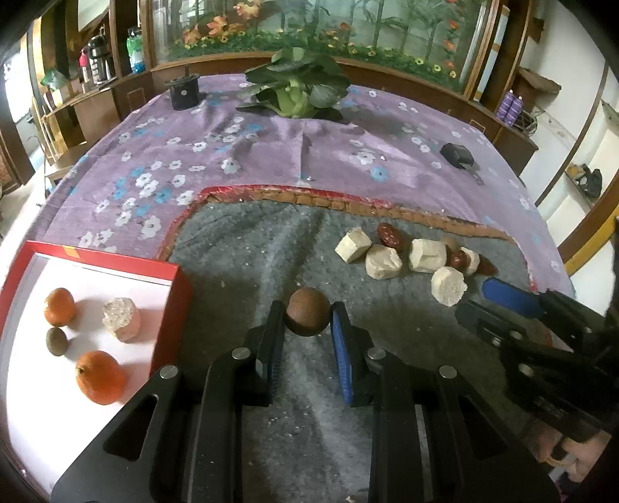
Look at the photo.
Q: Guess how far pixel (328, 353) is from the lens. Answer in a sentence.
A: Pixel (328, 353) lies at roughly 143 millimetres from the camera.
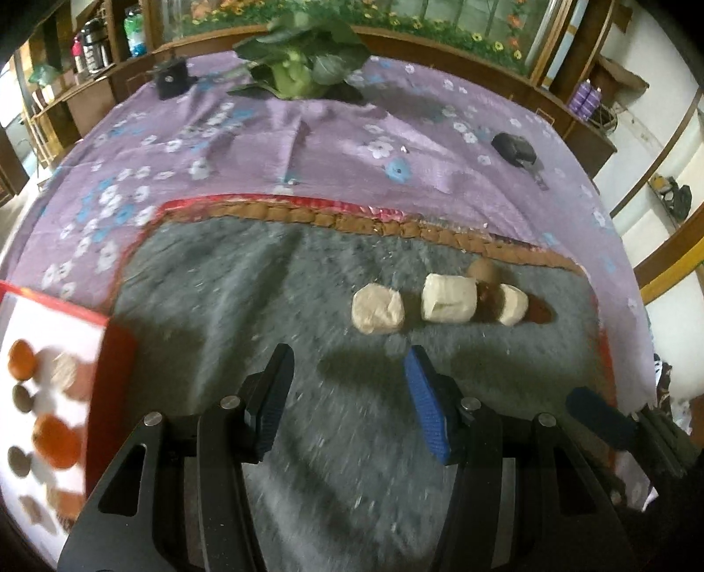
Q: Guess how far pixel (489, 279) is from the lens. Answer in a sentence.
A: Pixel (489, 279) lies at roughly 150 millimetres from the camera.
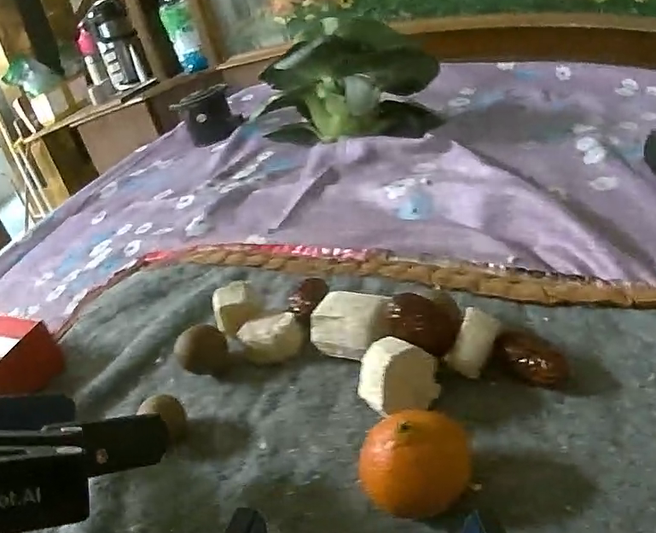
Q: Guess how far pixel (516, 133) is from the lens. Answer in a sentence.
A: Pixel (516, 133) lies at roughly 411 millimetres from the camera.
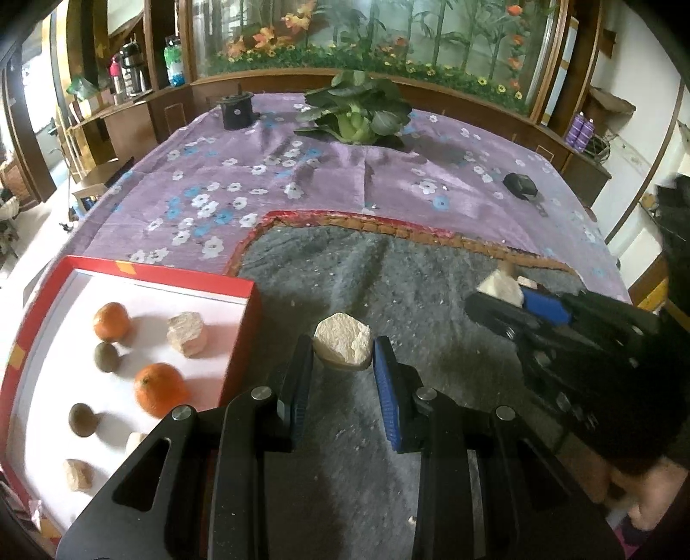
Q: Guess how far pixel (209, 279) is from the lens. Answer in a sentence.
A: Pixel (209, 279) lies at roughly 170 millimetres from the camera.
